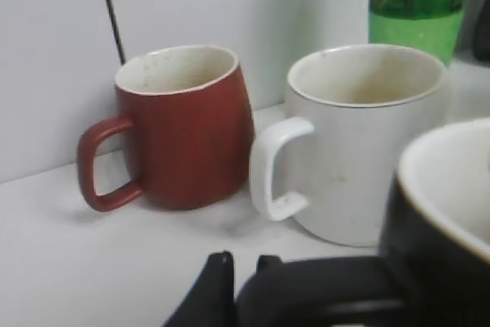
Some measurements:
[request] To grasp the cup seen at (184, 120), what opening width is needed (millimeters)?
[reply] 102
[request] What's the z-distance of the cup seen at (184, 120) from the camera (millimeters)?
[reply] 263
